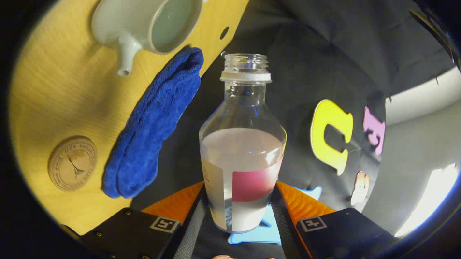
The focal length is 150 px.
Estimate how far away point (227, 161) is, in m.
0.078
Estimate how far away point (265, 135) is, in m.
0.083
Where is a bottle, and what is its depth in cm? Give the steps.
Position in the image: (242, 134)
Opposite edges: (199, 143), (285, 143)
Size in the image = 285 - 199 = 86 px
Real size ≈ 5.0 cm
Distance from the camera = focal length × real size / size in the image = 150 × 5.0 / 86 = 8.7 cm
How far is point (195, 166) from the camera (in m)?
0.433
